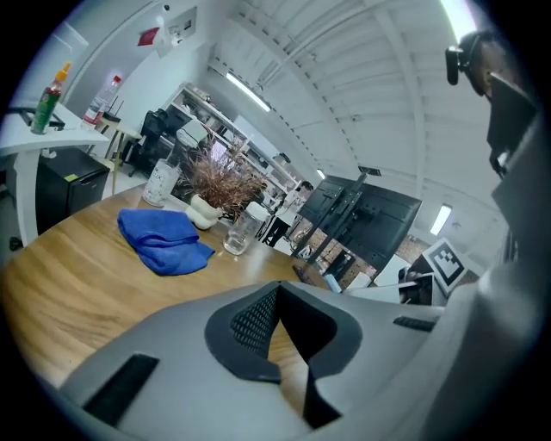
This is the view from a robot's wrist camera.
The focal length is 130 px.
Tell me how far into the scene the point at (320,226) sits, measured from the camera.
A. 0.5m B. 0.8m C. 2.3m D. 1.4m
D. 1.4m
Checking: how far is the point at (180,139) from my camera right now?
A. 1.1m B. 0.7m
A. 1.1m
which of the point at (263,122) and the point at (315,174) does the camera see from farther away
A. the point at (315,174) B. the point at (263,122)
A. the point at (315,174)
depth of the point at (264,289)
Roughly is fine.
0.1m
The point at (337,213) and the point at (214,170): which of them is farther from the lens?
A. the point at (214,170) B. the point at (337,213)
B. the point at (337,213)
